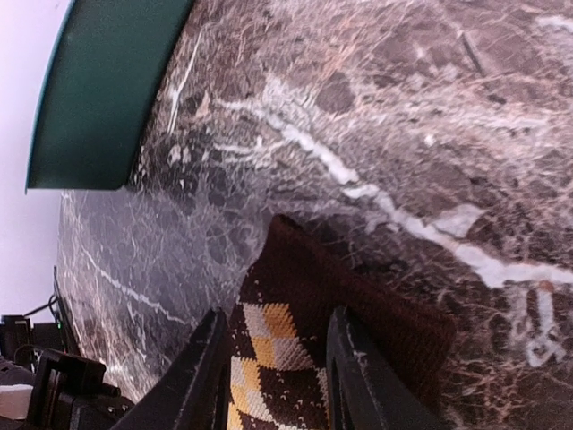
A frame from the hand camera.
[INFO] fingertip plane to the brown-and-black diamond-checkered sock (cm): 2.1
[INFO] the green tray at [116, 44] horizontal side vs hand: left
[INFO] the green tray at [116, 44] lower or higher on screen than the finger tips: higher
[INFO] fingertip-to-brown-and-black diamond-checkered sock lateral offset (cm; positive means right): +0.4
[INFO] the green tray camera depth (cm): 16.1
